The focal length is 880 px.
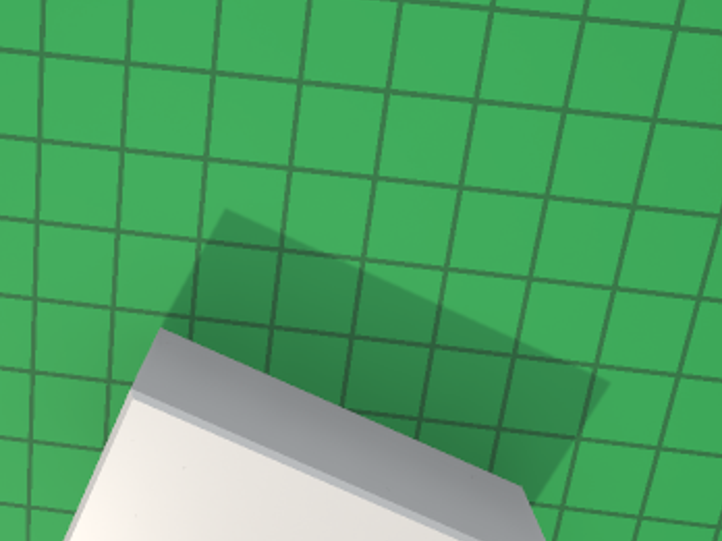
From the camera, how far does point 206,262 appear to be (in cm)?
20.2

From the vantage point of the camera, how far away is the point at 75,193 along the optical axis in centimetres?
19.6

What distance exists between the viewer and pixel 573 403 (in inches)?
8.55

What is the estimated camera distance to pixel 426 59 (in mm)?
192

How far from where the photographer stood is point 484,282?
8.17 inches

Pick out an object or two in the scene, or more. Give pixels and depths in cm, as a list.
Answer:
- block (308,517): 17.9 cm

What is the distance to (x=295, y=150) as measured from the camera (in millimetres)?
196
